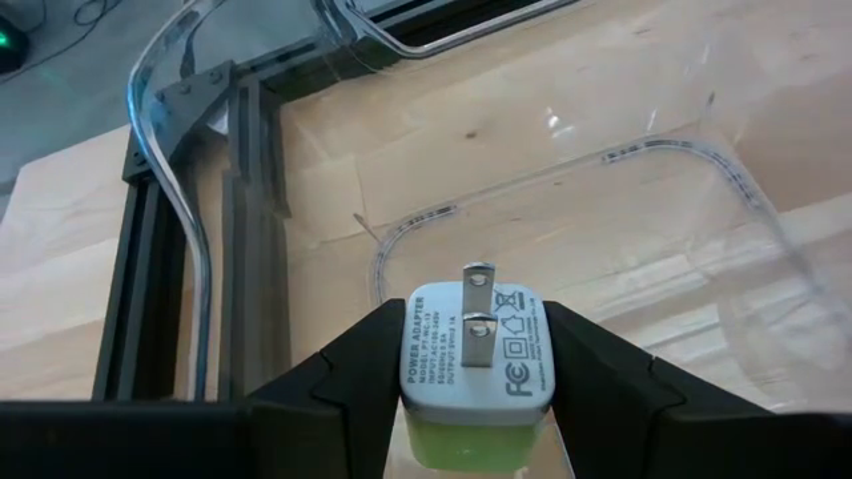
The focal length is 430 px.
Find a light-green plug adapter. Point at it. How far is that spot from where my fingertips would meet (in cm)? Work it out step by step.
Where the fingertips would meet: at (469, 319), depth ≈ 11.0 cm
Light-green plug adapter: at (474, 359), depth ≈ 8.6 cm
Ahead = object depth - fingertip depth = 8.6 - 11.0 = -2.4 cm
Right of the fingertips ≈ -0.1 cm
Down from the fingertips ≈ 0.4 cm
Straight-line distance = √(ahead² + right² + down²) = √((-2.4)² + (-0.1)² + 0.4²) = 2.4 cm
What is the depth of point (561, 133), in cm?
18.7
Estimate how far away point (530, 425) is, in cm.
8.5
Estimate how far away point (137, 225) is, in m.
0.208
